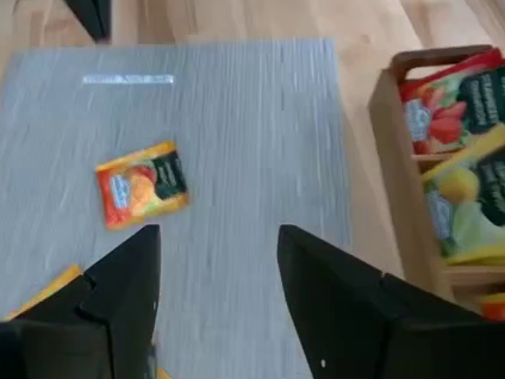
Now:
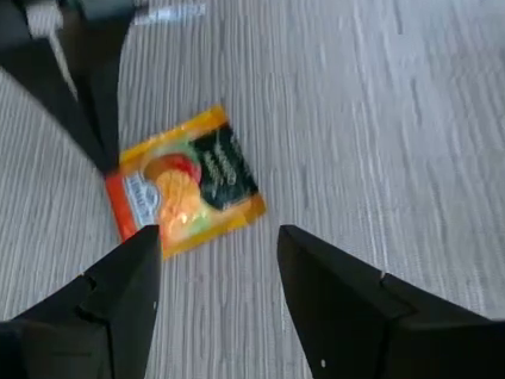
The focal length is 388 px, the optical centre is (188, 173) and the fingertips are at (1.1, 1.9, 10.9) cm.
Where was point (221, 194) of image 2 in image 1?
[166, 191]
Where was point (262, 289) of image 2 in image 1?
[184, 246]
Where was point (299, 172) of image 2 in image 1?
[212, 182]
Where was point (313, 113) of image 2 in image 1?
[226, 150]
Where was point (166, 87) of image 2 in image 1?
[142, 124]
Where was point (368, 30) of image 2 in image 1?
[265, 106]
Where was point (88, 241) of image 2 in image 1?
[84, 212]
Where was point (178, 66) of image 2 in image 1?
[151, 111]
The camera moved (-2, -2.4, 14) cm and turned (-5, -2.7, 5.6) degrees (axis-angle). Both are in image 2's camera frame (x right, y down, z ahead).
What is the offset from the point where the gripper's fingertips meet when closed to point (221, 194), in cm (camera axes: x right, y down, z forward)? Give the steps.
Same point in image 1: (166, 191)
Lens distortion: small
Without the rotation = (166, 191) rotated by (5, 2.7, -5.6) degrees = (184, 158)
Shift in x = 184 − 221 = -37 px
Pixels from centre = 184 − 188 = -4 px
Depth = (focal length × move right − pixels from centre × move ahead) / shift = (388 × (-2) − (-4) × 14) / (-37) = (-776 − (-56)) / (-37) = -720 / (-37) = 19.5 cm
Right of the camera = (x − centre x) × depth / focal length = (221 − 188) × 19.5 / 388 = 1.7 cm
Down from the camera = (y − centre y) × depth / focal length = (194 − 173) × 19.5 / 388 = 1.1 cm
From the fingertips = (right, down, depth) − fingertips = (1.7, 1.1, 19.5) − (1.1, 1.9, 10.9) = (0.6, -0.8, 8.6) cm
If I closed now, would that point be between the fingertips? no
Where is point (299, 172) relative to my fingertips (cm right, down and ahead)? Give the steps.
Same point in image 1: (212, 182)
Lens distortion: small
Without the rotation = (212, 182) rotated by (5, 2.7, -5.6) degrees = (230, 145)
Shift in x = 230 − 299 = -69 px
Pixels from centre = 230 − 188 = 42 px
Depth = (focal length × move right − pixels from centre × move ahead) / shift = (388 × (-2) − 42 × 14) / (-69) = (-776 − 588) / (-69) = -1364 / (-69) = 19.8 cm
Right of the camera = (x − centre x) × depth / focal length = (299 − 188) × 19.8 / 388 = 5.7 cm
Down from the camera = (y − centre y) × depth / focal length = (172 − 173) × 19.8 / 388 = -0.1 cm
From the fingertips = (right, down, depth) − fingertips = (5.7, -0.1, 19.8) − (1.1, 1.9, 10.9) = (4.6, -2.0, 8.9) cm
If I closed now, would that point be between the fingertips? no
